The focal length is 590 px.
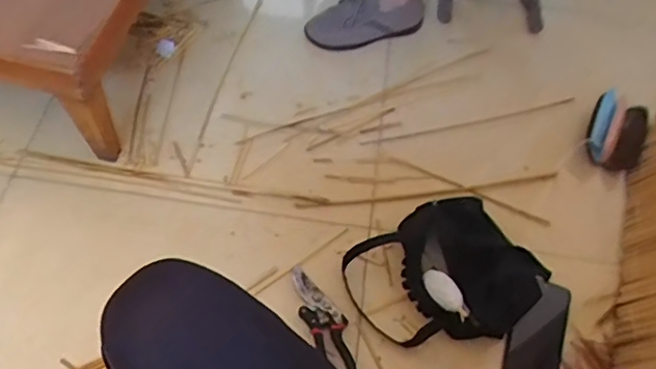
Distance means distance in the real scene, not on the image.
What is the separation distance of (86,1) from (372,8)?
0.497 m

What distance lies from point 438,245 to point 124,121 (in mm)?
566

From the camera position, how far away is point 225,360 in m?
0.405

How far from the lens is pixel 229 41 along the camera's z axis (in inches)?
43.17

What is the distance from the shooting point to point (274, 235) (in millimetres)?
919

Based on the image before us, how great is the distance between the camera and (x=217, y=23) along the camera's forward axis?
111.1cm

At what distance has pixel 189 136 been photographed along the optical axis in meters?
1.009

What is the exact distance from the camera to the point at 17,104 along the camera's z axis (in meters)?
1.021

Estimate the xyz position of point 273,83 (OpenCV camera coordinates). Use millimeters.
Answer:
(-99, -184, 1065)

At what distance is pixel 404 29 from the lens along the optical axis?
1090 millimetres

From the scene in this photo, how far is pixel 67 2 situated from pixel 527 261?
76.1 cm

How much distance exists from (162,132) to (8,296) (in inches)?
13.74

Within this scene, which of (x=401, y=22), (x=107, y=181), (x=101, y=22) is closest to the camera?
(x=101, y=22)

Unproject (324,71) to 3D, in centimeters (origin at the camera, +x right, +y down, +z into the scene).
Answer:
(-0.7, -21.3, 110.0)

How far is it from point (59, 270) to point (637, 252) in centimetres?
89.7

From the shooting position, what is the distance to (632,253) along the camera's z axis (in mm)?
944

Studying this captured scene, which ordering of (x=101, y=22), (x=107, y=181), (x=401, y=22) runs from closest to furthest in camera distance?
(x=101, y=22)
(x=107, y=181)
(x=401, y=22)

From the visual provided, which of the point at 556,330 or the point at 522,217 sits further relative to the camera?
the point at 556,330

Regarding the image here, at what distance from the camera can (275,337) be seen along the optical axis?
430 mm

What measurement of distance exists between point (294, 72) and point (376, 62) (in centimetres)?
15.7

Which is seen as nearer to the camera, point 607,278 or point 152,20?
point 607,278

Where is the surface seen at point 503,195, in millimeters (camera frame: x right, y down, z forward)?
(352, 22, 1173)
